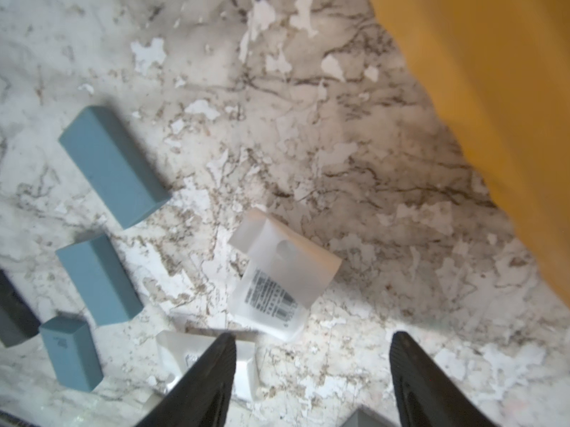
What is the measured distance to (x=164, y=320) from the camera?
0.14 metres

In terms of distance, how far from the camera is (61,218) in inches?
5.47

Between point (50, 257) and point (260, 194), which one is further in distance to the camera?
point (50, 257)

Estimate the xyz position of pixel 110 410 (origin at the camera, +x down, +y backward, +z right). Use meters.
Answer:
(0.131, -0.184, -0.123)

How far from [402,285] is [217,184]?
0.09 m

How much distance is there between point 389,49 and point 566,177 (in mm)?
69

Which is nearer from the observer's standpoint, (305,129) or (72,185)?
(305,129)

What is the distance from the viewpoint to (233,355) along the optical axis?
0.325 ft

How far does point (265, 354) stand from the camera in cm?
13.0

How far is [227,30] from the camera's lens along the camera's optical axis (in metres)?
0.09

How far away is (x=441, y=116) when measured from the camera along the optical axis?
3.04 inches

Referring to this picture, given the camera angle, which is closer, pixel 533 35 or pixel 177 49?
pixel 533 35

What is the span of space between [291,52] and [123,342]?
0.586 ft

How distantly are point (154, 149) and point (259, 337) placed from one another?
0.326 feet

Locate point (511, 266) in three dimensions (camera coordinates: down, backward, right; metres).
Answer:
(0.019, -0.085, 0.088)

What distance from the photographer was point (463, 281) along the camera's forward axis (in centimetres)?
9.1

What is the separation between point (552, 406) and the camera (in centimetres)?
9.6
